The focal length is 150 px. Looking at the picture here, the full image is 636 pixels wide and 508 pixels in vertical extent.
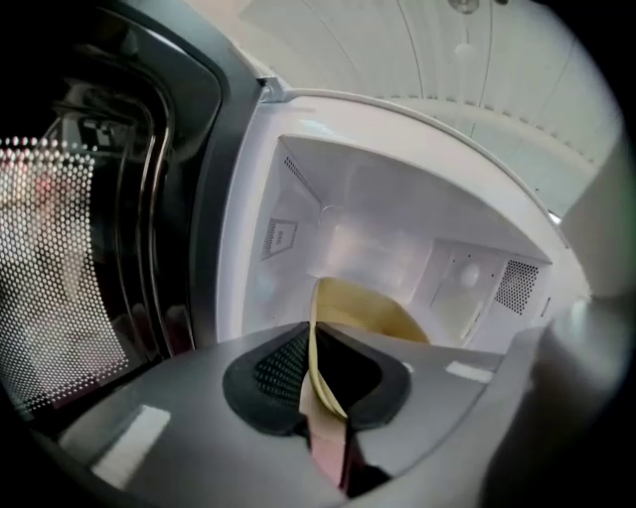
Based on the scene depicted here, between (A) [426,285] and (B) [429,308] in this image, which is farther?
(A) [426,285]

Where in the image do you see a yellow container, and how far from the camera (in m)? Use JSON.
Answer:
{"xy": [362, 313], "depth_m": 0.185}

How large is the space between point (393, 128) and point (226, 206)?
0.104m

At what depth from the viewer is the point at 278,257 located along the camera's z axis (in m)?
0.236

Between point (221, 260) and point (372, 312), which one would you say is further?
point (372, 312)

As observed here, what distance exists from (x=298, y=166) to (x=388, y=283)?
341mm

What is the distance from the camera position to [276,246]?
21.4 cm

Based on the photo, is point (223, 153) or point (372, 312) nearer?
point (223, 153)

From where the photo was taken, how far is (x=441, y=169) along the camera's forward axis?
63 mm

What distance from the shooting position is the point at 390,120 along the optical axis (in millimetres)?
63

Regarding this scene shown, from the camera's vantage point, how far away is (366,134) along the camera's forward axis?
68 mm

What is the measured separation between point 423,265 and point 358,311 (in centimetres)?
24.6

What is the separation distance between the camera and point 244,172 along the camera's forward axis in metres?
0.075

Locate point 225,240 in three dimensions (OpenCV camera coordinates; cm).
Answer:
(-5.3, -0.7, 8.2)

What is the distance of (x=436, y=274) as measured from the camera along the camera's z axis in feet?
0.865

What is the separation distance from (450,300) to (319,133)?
307 millimetres

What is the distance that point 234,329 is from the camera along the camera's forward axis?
10.2cm

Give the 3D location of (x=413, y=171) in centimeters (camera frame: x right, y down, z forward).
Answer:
(5.9, -4.8, 7.3)
